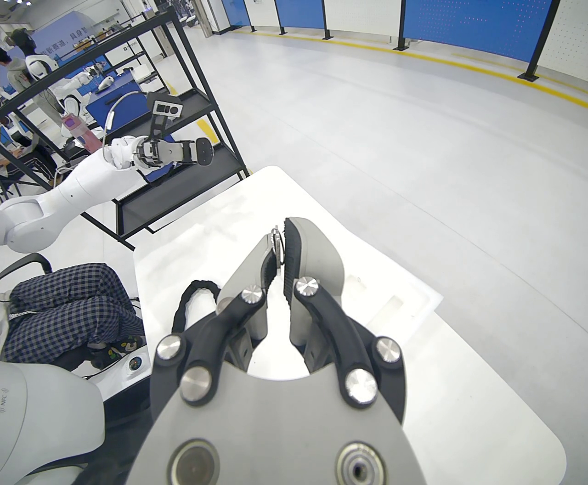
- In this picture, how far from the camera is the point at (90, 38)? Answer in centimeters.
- Around 378.8 centimeters.
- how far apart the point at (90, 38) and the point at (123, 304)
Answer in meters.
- Approximately 5.852 meters.
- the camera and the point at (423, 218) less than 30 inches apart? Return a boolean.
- false
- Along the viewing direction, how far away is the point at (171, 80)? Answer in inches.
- Looks like 140.7 inches.
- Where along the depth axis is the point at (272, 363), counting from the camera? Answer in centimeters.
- I'd say 45.7 centimeters.
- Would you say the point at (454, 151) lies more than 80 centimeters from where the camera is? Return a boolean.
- true
